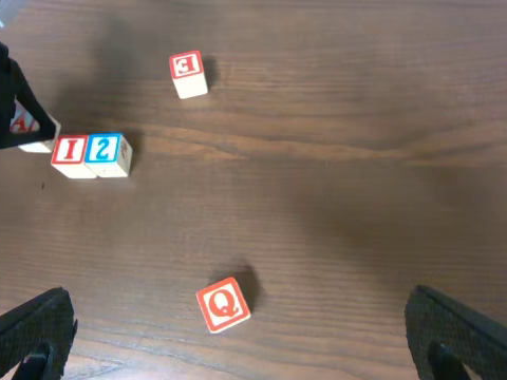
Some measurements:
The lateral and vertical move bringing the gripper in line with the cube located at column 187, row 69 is 1.8 in to the left and 1.6 in up.
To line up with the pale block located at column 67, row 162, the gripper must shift left.
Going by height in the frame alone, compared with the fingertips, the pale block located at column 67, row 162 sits higher.
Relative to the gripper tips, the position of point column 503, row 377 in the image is lower.
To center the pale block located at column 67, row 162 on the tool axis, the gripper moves 5.8 in to the left and 1.2 in down.
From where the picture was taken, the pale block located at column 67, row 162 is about 11.7 in away.
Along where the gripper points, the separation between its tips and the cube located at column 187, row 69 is 10.6 in.
